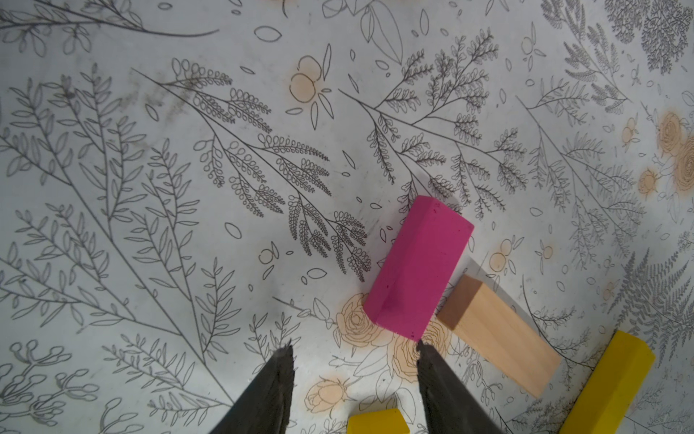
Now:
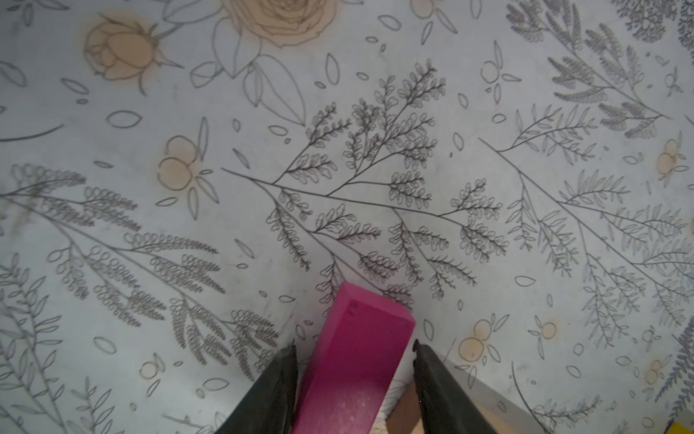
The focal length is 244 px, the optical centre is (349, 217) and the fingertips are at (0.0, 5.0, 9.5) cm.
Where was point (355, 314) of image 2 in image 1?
[437, 212]
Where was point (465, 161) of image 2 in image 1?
[505, 112]
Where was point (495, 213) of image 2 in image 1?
[521, 156]
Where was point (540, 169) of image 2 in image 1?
[552, 127]
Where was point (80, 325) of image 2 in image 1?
[215, 210]
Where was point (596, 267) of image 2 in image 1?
[580, 207]
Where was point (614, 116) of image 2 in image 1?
[600, 94]
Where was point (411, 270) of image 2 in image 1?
[463, 193]
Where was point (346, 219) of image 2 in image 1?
[423, 146]
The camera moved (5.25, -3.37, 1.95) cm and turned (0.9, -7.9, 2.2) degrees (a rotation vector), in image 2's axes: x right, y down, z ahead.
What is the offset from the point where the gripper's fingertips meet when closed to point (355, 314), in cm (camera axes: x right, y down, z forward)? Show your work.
In image 1: (437, 212)
Lens distortion: small
Without the rotation = (437, 212) rotated by (-0.9, 7.9, -2.2) degrees = (477, 211)
Shift in x = 477 - 355 = 122 px
Pixels from centre = 477 - 349 = 128 px
Depth = (focal length * move right - pixels from centre * move ahead) / shift = (244 * 5.25 - 128 * 1.95) / 122 = (1281 - 249.6) / 122 = 1031.4 / 122 = 8.5 cm
Right of the camera ≈ 0.2 cm
Down from the camera ≈ 3.1 cm
Offset = (right, down, depth) - fingertips = (0.2, 3.1, 8.5) - (0.0, 5.0, 9.5) = (0.2, -1.9, -1.0) cm
Between the fingers? no
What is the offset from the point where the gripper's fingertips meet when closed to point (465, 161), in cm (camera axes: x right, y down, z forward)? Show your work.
In image 1: (505, 112)
Lens distortion: small
Without the rotation = (505, 112) rotated by (-0.9, 7.9, -2.2) degrees = (551, 99)
Shift in x = 551 - 465 = 86 px
Pixels from centre = 551 - 349 = 202 px
Depth = (focal length * move right - pixels from centre * move ahead) / shift = (244 * 5.25 - 202 * 1.95) / 86 = (1281 - 393.9) / 86 = 887.1 / 86 = 10.3 cm
Right of the camera ≈ 4.9 cm
Down from the camera ≈ -2.2 cm
Offset = (right, down, depth) - fingertips = (4.9, -2.2, 10.3) - (0.0, 5.0, 9.5) = (4.9, -7.2, 0.8) cm
Between the fingers? no
